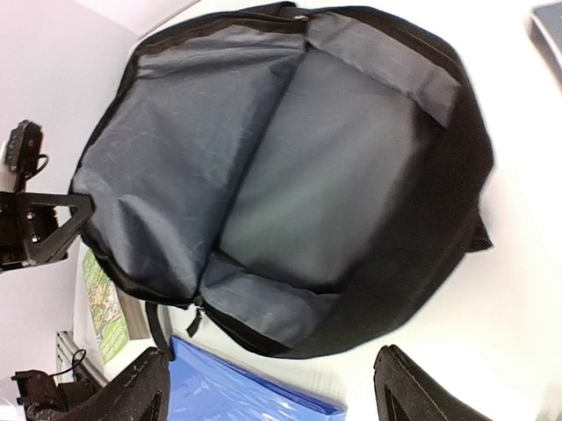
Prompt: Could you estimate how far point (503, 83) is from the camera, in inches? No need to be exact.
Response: about 7 in

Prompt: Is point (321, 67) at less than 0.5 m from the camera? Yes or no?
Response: yes

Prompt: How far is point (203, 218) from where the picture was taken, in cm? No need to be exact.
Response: about 25 cm

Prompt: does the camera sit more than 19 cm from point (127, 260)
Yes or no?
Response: yes

